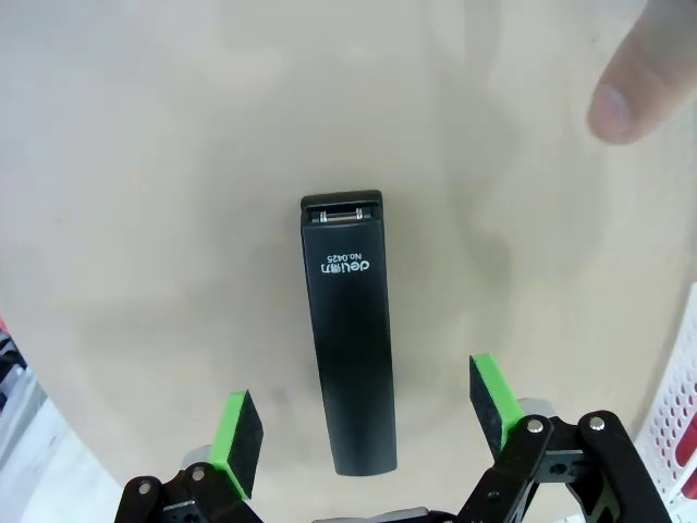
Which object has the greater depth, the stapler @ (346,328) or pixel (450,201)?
pixel (450,201)
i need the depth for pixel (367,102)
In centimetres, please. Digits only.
14.1
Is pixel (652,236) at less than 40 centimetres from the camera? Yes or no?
yes
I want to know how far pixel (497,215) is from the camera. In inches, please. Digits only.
6.4
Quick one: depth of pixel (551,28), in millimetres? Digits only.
126
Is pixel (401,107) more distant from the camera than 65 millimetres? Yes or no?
yes
